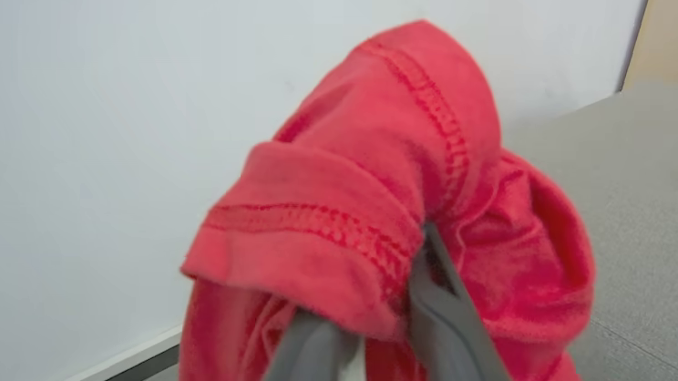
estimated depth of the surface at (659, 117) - 75.5 cm.
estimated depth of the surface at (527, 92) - 115.4 cm.
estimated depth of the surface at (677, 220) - 48.5 cm.
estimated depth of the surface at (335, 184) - 8.5 cm.
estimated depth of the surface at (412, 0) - 79.1 cm.
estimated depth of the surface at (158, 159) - 62.5 cm.
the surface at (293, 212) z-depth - 8.6 cm.
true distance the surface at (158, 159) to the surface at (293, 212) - 59.0 cm.
